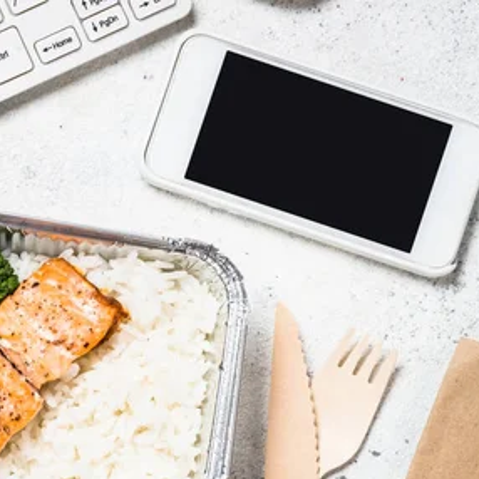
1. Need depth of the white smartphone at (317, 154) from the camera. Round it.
0.57 metres
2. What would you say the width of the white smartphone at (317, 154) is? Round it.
0.06 metres
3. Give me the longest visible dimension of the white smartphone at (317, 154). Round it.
0.12 metres
